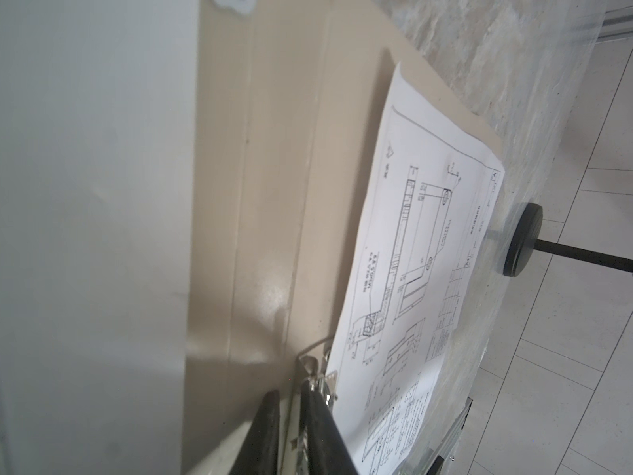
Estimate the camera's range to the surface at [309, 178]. 7.9 centimetres
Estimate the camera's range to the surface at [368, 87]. 8.8 centimetres
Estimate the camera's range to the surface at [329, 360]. 11.0 centimetres
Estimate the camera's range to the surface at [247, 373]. 7.9 centimetres
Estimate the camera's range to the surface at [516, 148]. 28.5 centimetres
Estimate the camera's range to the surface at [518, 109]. 24.7 centimetres
